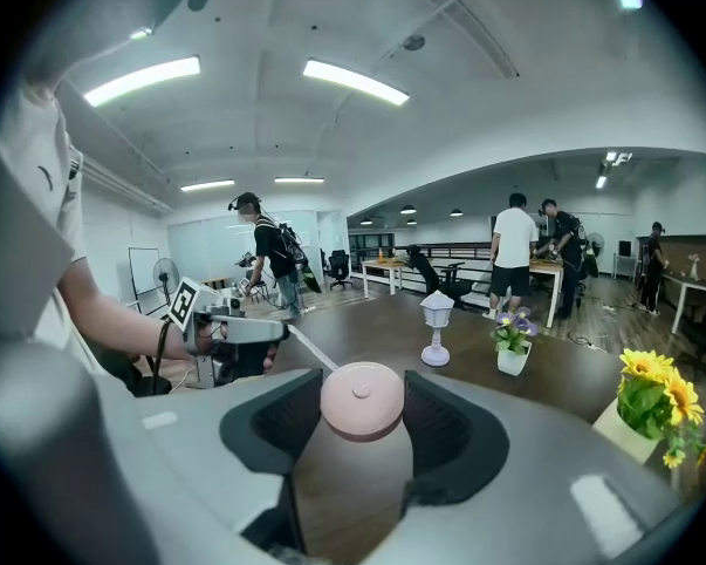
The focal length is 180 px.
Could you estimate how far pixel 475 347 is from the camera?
0.444 meters

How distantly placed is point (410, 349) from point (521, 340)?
0.998 feet

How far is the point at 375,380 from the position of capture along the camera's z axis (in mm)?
102

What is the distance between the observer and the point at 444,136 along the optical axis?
229.7 centimetres

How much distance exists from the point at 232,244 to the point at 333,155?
3.487 metres

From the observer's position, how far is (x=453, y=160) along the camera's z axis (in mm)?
2362

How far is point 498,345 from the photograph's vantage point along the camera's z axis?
29.9cm

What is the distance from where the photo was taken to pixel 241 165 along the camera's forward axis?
361.4cm

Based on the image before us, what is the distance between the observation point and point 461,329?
1.841 feet

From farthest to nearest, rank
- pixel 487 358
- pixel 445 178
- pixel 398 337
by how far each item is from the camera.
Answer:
pixel 445 178
pixel 398 337
pixel 487 358

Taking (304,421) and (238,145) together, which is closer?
(304,421)

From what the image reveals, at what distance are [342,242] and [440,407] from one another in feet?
18.912

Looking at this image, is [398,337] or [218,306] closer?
[218,306]

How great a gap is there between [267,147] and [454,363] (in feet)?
16.001

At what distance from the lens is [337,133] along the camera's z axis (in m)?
3.153

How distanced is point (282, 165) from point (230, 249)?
260.5 cm

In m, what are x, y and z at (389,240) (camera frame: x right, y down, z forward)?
(1.184, -1.371, 5.615)

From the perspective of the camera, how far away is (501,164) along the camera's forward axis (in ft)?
5.981

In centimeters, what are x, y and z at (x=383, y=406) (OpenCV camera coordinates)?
(1.7, 7.3, 9.0)

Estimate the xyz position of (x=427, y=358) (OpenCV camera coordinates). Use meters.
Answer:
(0.199, 0.203, 0.424)

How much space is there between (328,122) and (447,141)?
89.70 inches

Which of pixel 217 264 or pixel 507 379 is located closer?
pixel 507 379

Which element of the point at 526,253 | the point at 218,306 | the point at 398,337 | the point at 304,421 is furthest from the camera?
the point at 526,253
